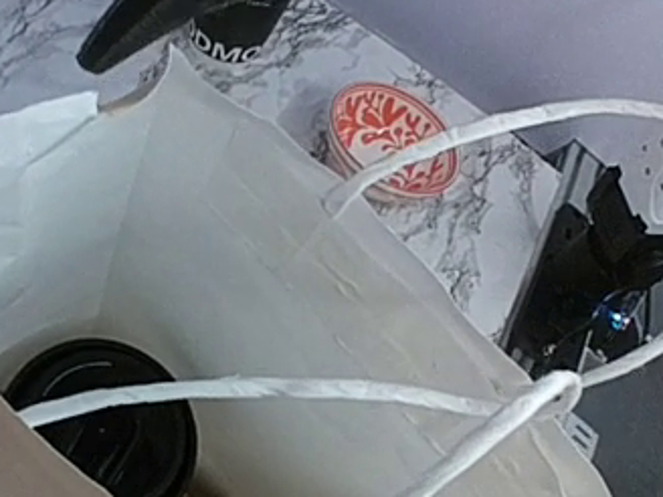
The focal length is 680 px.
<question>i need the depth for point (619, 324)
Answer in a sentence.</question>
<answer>The distance from the camera to point (619, 324) is 62.8 cm.</answer>
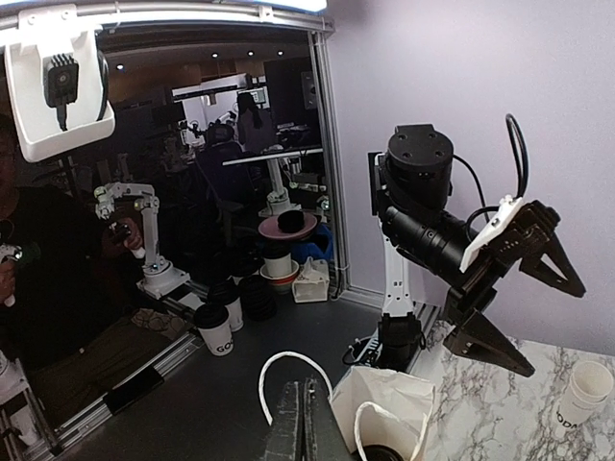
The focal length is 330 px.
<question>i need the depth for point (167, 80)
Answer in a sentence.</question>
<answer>The distance from the camera to point (167, 80) is 294.2 cm.</answer>
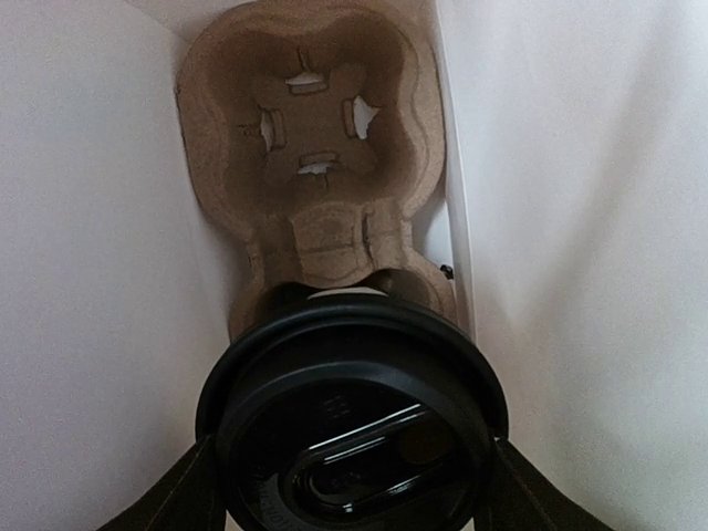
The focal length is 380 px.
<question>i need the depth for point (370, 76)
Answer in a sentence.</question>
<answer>The distance from the camera to point (370, 76) is 17.5 cm.</answer>
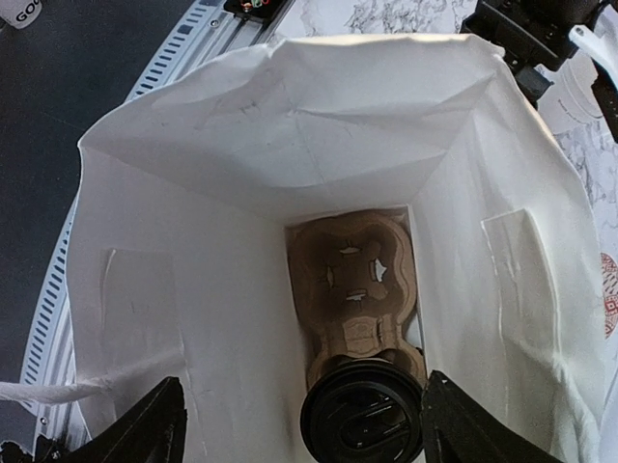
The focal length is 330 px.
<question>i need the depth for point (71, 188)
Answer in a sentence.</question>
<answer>The distance from the camera to point (71, 188) is 32.4 cm.</answer>
